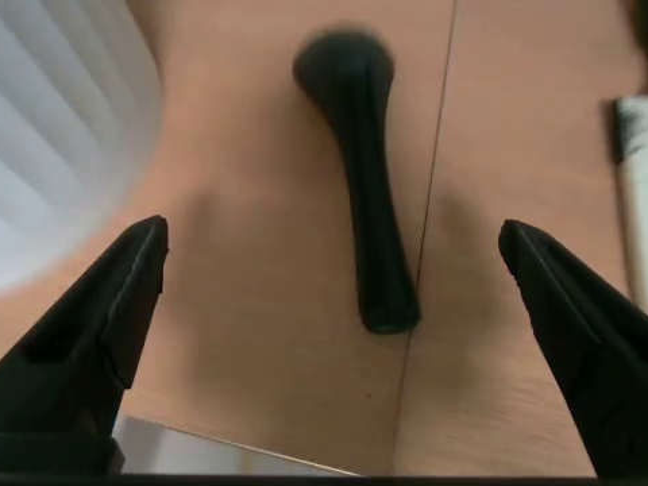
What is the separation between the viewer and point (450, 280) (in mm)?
210

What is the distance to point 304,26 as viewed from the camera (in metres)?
0.249

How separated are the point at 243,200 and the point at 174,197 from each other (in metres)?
0.035

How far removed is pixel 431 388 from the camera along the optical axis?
0.192 m

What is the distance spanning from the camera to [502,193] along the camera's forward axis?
22.0cm

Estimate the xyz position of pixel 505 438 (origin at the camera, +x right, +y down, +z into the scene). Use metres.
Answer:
(0.075, 0.081, 0.186)

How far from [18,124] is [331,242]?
0.435ft

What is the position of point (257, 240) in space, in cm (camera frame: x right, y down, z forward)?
(-3.3, -0.1, 21.4)

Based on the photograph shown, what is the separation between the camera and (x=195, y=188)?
0.220m

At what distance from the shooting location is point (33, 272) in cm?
20.3

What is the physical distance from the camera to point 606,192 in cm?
22.2

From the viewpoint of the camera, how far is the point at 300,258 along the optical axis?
0.211 metres

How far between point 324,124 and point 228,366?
0.421 feet

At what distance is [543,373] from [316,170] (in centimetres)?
13.9

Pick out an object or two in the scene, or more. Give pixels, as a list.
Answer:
- spoon (358, 176)
